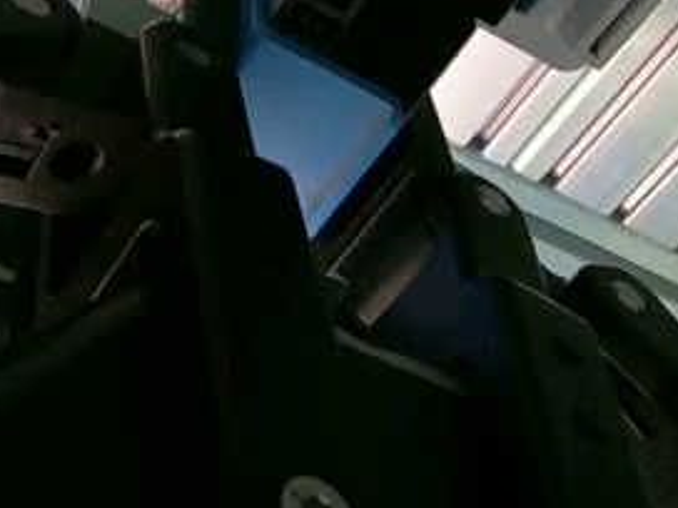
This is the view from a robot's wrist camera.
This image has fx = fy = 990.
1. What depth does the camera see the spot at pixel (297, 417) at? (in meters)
About 0.077 m.
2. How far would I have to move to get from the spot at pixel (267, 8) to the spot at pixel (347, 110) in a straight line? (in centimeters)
1.9 cm
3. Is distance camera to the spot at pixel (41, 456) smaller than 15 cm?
yep
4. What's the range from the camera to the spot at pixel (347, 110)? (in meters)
0.136 m, roughly.
